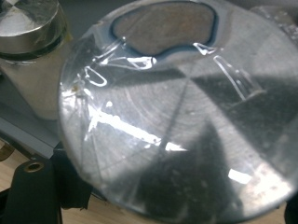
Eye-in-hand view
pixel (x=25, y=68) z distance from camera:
149 mm
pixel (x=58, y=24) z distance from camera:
145 mm
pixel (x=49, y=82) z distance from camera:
168 mm
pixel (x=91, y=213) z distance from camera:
278 mm
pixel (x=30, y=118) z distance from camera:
202 mm
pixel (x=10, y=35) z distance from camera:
127 mm
